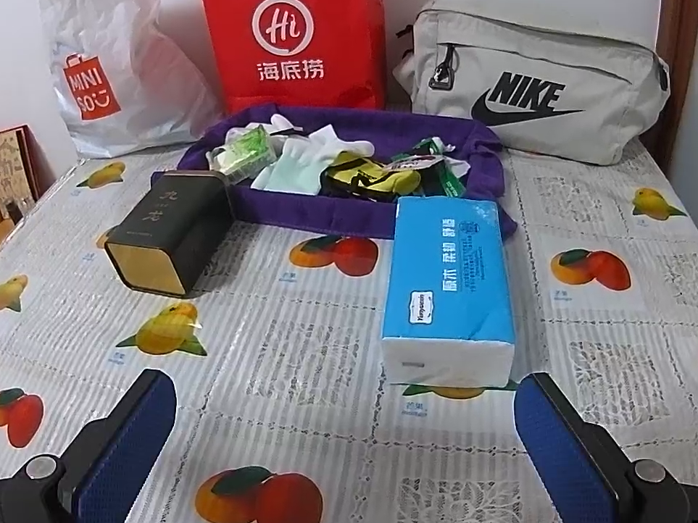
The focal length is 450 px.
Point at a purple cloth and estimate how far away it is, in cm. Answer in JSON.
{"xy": [394, 133], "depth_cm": 57.3}
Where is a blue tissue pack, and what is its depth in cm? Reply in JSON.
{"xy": [446, 333], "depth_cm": 27.5}
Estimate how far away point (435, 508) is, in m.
0.238
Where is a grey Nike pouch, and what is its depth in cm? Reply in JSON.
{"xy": [563, 94], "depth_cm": 48.4}
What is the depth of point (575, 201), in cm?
45.9
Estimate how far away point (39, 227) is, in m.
0.511
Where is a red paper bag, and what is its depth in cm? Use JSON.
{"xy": [293, 9], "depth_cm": 51.2}
